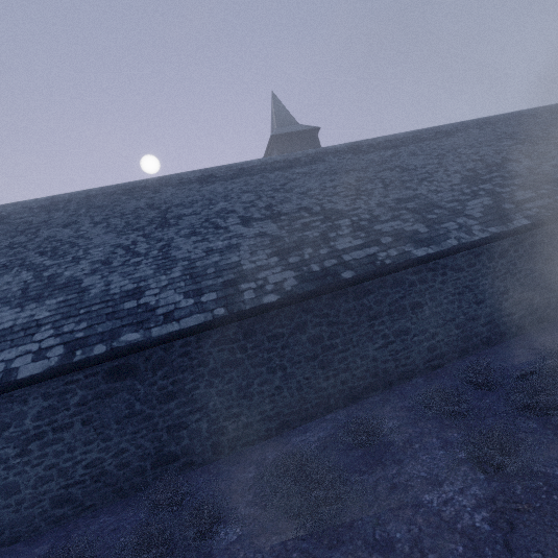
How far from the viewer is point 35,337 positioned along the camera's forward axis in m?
7.36

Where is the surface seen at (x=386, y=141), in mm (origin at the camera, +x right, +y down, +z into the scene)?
(5263, -6698, 16047)

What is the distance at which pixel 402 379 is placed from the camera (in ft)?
26.8

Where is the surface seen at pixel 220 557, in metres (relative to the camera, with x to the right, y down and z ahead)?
(-0.73, 3.54, 4.25)

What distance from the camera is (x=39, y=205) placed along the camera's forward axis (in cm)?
1281

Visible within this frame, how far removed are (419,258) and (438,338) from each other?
215 centimetres

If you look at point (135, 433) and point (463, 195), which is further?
point (463, 195)

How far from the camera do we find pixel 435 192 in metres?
11.4

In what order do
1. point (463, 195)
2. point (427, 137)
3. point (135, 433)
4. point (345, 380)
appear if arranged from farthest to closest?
point (427, 137)
point (463, 195)
point (345, 380)
point (135, 433)

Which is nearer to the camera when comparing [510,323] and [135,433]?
[135,433]

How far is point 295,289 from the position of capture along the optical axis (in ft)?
25.8

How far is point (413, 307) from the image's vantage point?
843 centimetres

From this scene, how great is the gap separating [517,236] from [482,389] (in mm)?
5342

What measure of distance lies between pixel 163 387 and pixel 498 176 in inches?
512

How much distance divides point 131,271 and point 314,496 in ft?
23.0

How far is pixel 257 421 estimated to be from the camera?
7393 mm

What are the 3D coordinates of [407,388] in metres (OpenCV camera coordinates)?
(3.07, 2.61, 7.77)

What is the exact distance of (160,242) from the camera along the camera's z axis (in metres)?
9.96

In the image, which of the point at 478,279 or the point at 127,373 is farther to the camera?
the point at 478,279

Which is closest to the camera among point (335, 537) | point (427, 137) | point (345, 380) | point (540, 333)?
point (335, 537)

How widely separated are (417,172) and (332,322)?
837cm

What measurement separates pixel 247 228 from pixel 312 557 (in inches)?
320

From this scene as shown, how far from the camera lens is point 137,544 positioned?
459 centimetres
